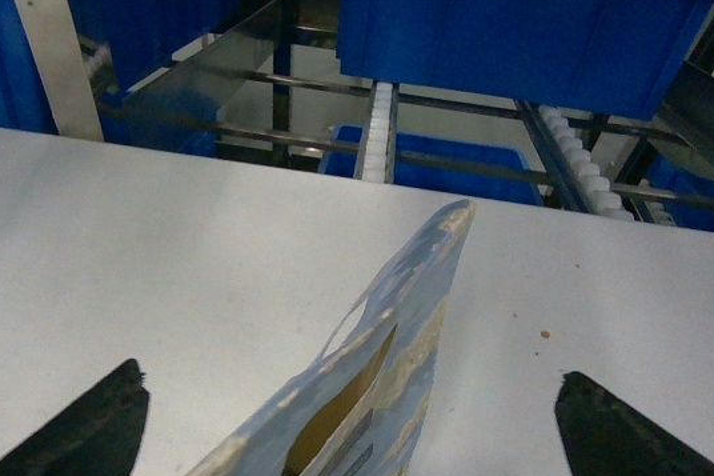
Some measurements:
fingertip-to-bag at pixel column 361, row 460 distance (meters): 0.054
